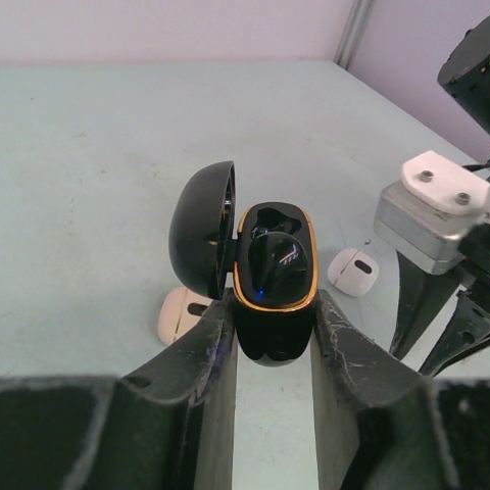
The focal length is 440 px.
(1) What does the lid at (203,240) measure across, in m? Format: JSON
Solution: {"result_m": 0.017}
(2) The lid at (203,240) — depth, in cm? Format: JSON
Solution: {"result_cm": 10.7}
